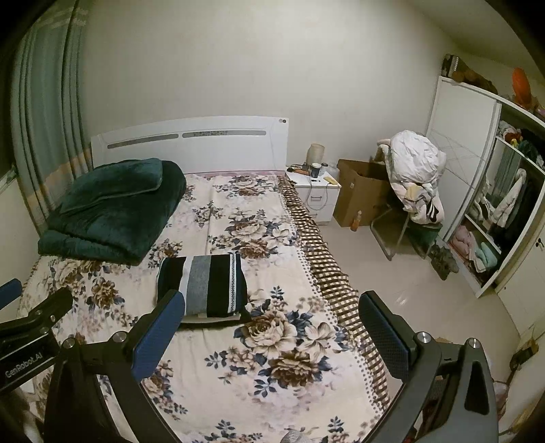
Depth-wise, of the cardboard box located at 361,194 and the surface at 391,284, the nearer is the surface at 391,284.
The segment joining the garment located at 204,285 and the white nightstand located at 317,194 has a length of 1.4 meters.
Between the surface at 276,310 and the garment located at 204,285, the lens is nearest to the garment located at 204,285.
